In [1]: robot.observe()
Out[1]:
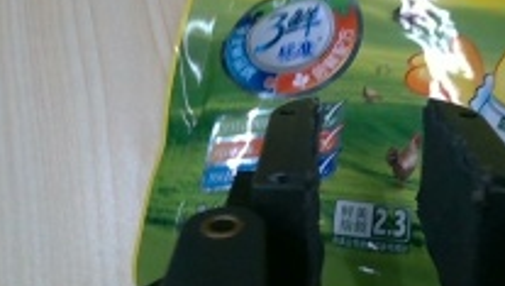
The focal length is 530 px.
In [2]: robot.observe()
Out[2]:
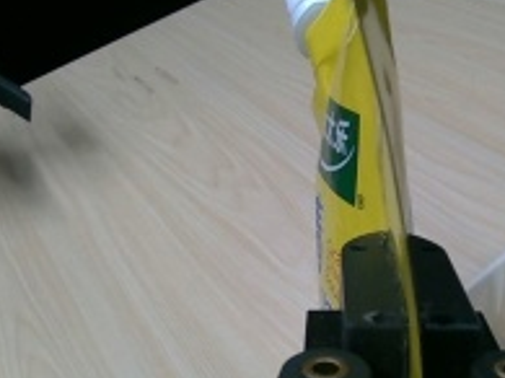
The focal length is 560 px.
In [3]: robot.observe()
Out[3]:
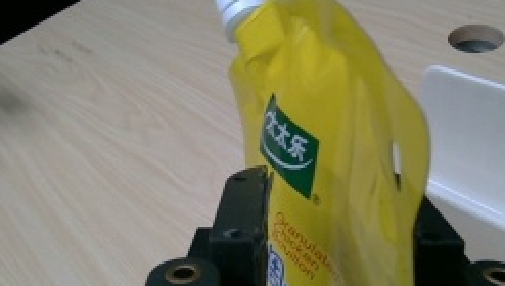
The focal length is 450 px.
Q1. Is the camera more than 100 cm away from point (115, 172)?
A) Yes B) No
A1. B)

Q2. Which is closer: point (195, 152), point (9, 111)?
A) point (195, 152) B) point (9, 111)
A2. A)

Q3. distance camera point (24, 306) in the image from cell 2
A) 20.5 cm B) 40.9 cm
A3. B)

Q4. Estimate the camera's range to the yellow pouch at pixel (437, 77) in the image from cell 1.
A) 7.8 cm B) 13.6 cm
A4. B)

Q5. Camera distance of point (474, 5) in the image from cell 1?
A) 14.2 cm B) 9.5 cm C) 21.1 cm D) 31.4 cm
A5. A)

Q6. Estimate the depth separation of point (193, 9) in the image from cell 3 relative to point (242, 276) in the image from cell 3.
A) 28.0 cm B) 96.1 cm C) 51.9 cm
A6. C)

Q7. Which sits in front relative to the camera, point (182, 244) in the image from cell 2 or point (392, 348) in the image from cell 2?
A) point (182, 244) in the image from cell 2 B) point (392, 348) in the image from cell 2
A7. B)

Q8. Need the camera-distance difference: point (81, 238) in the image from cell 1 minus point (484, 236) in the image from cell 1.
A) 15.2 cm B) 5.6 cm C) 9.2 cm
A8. C)

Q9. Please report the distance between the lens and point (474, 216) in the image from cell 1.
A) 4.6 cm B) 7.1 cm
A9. B)

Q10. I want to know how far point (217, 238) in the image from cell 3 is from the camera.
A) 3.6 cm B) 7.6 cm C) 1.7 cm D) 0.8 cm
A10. B)

